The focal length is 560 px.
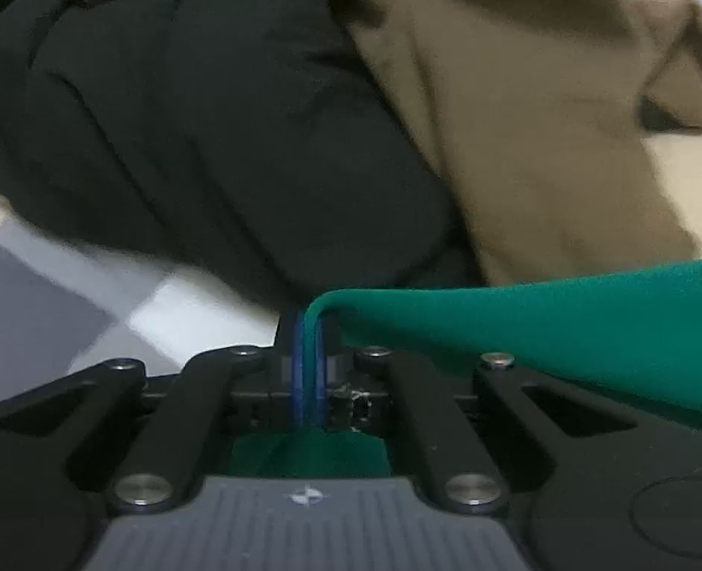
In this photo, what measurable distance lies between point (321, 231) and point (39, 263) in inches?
9.14

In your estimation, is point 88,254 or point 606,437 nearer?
point 606,437

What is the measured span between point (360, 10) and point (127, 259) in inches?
8.98

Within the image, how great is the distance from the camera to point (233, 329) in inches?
12.43

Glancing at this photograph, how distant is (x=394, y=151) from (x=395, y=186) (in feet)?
0.077

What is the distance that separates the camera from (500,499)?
64mm

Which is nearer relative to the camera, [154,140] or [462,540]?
[462,540]

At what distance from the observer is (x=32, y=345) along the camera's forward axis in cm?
31.4

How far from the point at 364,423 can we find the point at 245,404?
0.078ft

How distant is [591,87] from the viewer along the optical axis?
1.013 feet

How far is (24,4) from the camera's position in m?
0.440

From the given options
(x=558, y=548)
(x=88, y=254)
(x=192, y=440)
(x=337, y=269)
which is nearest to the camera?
(x=558, y=548)

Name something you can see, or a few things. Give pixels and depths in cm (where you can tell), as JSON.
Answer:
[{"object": "black padded jacket", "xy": [192, 143], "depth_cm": 28.9}, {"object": "green hoodie", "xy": [647, 345]}, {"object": "brown garment", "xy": [497, 39], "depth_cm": 30.6}]

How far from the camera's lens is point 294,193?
0.277m

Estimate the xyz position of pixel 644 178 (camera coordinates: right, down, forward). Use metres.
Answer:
(0.179, -0.058, 0.300)

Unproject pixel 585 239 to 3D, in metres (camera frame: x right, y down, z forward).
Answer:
(0.128, -0.021, 0.284)

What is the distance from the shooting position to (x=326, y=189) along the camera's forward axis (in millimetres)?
277

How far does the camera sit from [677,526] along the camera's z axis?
2.11 inches
